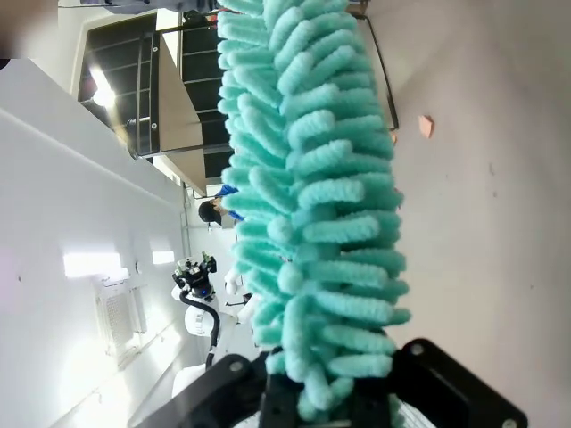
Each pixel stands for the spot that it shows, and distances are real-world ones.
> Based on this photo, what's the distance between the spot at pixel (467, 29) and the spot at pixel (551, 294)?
roughly 0.25 metres
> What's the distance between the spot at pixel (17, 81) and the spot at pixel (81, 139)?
roughly 0.93 metres
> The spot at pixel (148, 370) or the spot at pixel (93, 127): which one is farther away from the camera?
the spot at pixel (148, 370)
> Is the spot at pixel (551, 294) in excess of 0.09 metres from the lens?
yes
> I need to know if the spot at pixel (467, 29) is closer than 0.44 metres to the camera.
yes
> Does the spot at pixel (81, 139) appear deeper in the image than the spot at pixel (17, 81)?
yes
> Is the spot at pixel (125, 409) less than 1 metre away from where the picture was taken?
no
